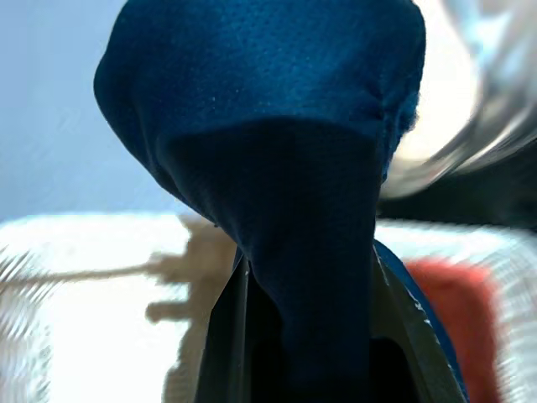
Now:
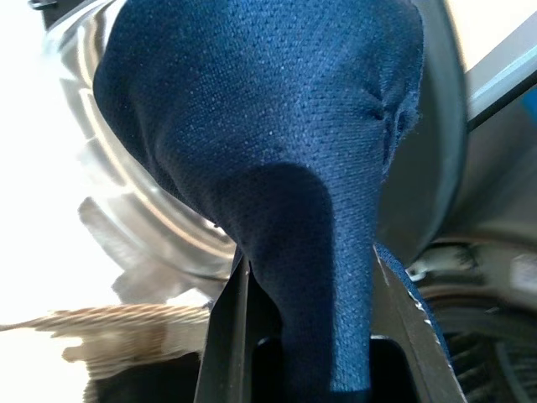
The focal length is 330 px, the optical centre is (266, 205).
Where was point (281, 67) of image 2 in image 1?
moved
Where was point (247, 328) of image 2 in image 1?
on the gripper
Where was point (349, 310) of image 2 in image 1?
moved
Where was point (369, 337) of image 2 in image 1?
on the gripper
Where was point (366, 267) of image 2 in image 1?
on the gripper
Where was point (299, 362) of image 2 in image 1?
on the gripper
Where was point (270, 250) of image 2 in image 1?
on the gripper
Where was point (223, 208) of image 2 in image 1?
on the gripper
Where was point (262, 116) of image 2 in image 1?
moved
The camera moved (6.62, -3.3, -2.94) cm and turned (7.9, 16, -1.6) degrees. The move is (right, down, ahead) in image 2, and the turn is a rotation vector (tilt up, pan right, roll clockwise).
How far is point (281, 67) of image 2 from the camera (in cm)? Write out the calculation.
In image 1: it moved, so can't triangulate
Estimated depth ≈ 5.5 cm
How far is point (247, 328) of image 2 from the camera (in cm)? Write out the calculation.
In image 1: it moves with the camera, so can't triangulate
Estimated depth ≈ 7.1 cm
